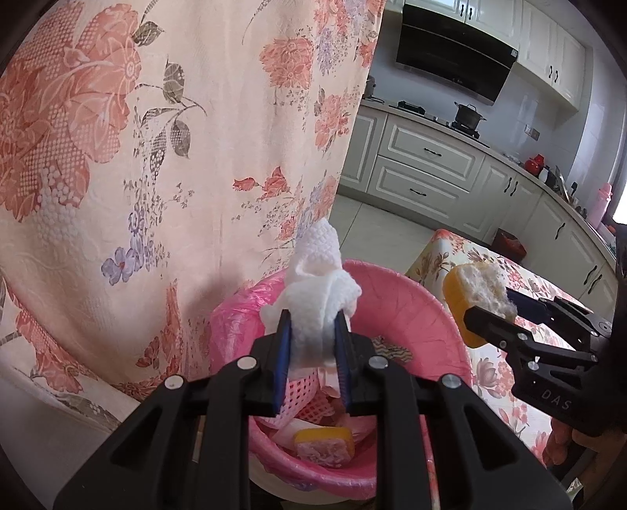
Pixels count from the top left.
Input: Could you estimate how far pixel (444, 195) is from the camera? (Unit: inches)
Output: 60.7 in
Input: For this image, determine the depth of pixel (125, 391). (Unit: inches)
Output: 4.9 in
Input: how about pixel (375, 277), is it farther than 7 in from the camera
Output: Yes
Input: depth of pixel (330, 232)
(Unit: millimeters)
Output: 151 mm
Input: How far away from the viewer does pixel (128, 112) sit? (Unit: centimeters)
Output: 7.6 cm
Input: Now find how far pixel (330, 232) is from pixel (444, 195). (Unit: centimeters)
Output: 174.7 cm
